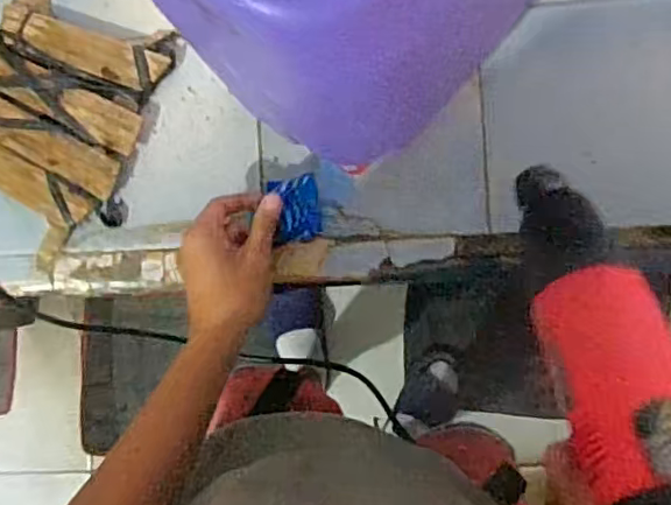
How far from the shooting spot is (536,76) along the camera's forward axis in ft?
2.007

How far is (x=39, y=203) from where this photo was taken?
602 millimetres

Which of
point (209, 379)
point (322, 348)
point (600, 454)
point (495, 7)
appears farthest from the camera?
point (322, 348)

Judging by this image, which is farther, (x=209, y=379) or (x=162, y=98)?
(x=162, y=98)

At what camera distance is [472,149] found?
1.970 feet

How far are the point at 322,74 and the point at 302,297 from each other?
93.9 cm

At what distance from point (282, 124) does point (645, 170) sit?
0.322 metres

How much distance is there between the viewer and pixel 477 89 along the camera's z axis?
0.598 meters

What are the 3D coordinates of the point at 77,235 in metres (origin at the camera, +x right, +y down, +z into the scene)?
(-0.242, -0.017, 0.617)

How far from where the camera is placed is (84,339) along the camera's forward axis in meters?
1.515

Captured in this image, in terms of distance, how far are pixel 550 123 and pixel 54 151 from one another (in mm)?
457

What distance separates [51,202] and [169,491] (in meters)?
0.289

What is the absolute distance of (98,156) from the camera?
1.966 feet

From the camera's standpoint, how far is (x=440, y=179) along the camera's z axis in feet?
1.975

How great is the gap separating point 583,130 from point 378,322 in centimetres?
89.5

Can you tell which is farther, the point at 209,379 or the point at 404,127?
the point at 404,127

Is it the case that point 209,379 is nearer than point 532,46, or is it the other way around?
point 209,379

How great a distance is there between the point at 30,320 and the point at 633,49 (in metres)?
1.341

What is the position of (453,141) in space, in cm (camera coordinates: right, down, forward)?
(10.5, -10.0, 60.2)

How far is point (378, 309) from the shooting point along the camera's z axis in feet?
4.799

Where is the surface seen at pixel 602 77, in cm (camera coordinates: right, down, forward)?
(23.4, -15.5, 59.8)

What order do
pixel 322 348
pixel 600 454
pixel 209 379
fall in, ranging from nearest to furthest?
pixel 600 454 → pixel 209 379 → pixel 322 348

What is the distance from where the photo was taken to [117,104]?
2.009 ft
